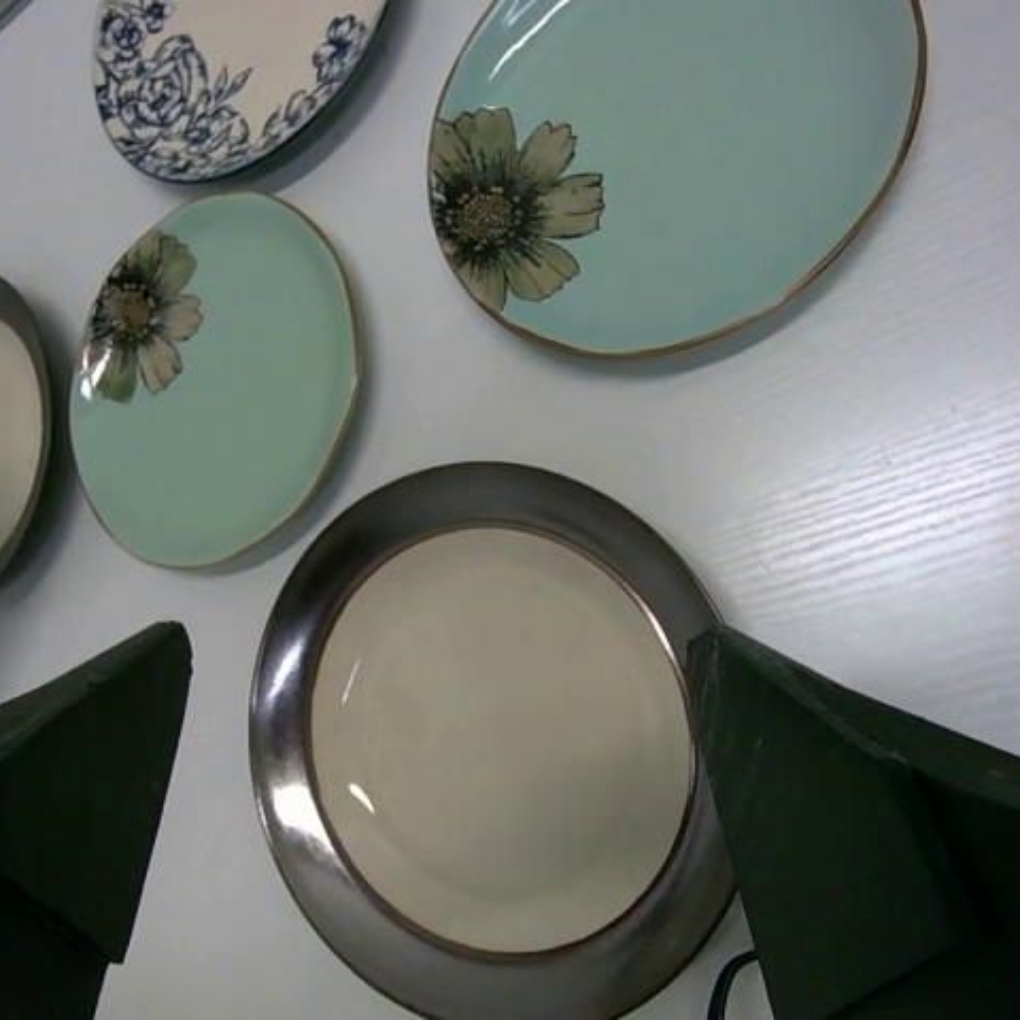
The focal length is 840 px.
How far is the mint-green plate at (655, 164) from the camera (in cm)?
34.7
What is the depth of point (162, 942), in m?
0.433
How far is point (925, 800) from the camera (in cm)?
7.6
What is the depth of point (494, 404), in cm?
37.4
